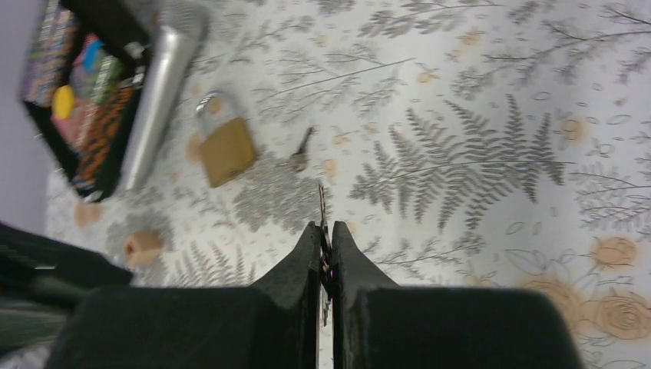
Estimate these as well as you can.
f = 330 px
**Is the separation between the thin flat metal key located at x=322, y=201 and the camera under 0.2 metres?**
No.

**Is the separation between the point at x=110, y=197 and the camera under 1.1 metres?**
Yes.

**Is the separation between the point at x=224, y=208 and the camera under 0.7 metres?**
Yes.

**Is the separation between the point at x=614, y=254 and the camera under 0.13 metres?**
No.

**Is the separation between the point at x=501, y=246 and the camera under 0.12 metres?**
No.

